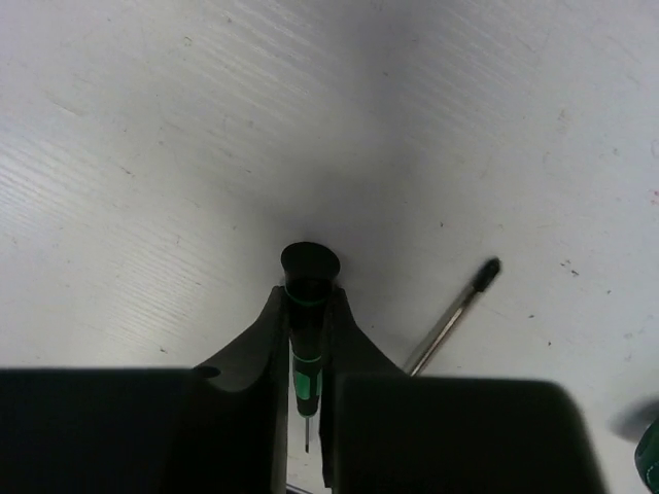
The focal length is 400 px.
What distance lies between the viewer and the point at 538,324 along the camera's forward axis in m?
0.141

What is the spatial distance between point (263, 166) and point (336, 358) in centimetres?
6.2

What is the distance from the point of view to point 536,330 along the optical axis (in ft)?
0.468

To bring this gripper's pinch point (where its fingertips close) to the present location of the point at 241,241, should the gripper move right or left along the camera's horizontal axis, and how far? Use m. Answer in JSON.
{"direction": "left", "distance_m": 0.024}

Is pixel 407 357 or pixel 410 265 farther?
pixel 407 357

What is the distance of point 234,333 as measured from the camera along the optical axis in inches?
6.89

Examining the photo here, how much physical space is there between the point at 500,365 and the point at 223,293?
0.371ft

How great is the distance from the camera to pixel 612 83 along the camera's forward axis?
0.089 metres

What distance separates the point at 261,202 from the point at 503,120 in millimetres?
72

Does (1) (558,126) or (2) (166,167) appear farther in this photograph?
(2) (166,167)

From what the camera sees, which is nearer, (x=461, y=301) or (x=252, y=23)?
(x=252, y=23)

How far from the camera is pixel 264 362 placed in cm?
8.2

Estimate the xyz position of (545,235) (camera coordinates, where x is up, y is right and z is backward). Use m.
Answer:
(0.005, 0.063, -0.117)

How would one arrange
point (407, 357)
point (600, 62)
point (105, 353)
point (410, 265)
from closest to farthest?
point (600, 62), point (410, 265), point (407, 357), point (105, 353)

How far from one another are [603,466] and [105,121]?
5.31 inches

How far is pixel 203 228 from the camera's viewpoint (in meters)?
0.138

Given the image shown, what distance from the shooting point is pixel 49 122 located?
12.1 cm

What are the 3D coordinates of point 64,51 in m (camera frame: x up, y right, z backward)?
(0.053, -0.070, -0.106)

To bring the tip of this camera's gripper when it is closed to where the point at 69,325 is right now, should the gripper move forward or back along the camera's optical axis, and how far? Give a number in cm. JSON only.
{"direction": "forward", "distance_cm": 4.5}

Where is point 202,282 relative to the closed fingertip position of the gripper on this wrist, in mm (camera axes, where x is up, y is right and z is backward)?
(5, -43, -7)

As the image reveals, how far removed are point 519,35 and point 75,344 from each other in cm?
22.9

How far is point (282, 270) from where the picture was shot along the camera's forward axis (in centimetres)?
14.5

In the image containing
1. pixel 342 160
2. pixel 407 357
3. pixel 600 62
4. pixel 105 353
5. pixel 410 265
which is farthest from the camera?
pixel 105 353

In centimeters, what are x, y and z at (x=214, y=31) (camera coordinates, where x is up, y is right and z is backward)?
(5.3, -2.8, -9.6)

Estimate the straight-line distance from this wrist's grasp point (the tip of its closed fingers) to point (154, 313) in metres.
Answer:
0.075

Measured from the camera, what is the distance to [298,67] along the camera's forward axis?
0.098 meters

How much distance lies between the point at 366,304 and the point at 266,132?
7.1 centimetres
